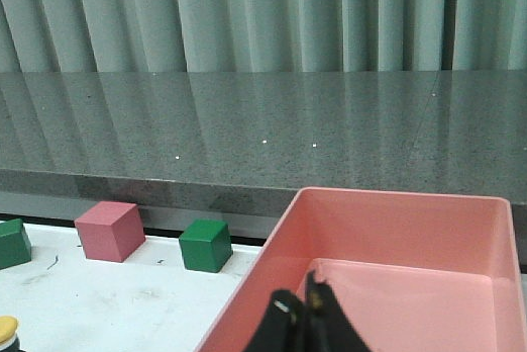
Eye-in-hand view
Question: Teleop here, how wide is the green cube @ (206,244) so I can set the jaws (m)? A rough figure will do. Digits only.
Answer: 0.07

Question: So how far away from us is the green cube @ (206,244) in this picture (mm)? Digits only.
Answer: 625

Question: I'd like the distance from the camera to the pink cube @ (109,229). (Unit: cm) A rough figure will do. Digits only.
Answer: 66

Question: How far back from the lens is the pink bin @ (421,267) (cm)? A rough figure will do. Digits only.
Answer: 61

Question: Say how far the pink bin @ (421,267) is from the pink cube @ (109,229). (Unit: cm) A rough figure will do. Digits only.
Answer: 41

